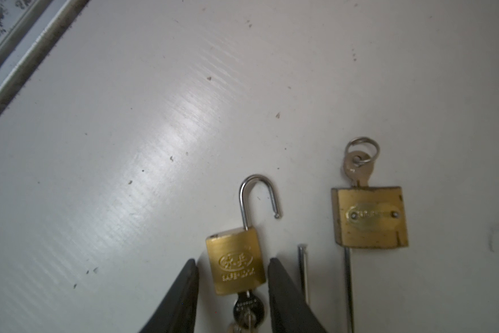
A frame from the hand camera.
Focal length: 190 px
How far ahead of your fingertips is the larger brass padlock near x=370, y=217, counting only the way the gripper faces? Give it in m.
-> 0.006 m.
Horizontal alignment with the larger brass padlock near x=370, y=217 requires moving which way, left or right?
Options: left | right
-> right
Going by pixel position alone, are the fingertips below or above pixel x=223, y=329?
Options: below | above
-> above
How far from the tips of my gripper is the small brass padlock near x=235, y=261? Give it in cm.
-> 0.7 cm.
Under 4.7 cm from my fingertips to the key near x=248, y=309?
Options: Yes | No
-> Yes
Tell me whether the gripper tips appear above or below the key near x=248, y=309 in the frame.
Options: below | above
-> above
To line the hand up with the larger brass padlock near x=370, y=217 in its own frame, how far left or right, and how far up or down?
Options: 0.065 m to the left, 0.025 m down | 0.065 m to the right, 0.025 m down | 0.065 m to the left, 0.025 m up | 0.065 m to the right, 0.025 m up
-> 0.065 m to the right, 0.025 m up
